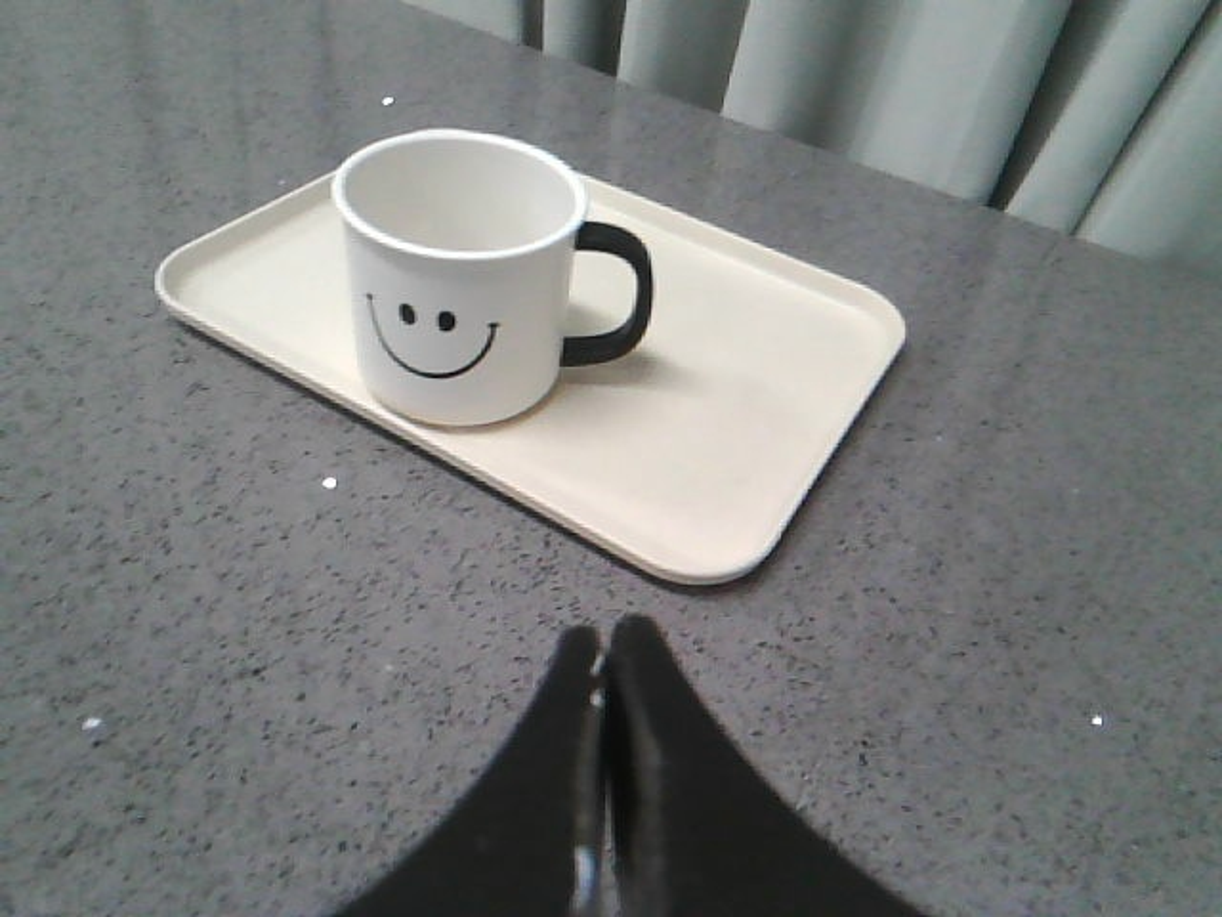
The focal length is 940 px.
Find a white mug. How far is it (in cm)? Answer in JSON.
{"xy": [464, 220], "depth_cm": 40.5}
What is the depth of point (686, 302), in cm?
46.9
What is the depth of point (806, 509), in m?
0.38
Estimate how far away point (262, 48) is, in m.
0.64
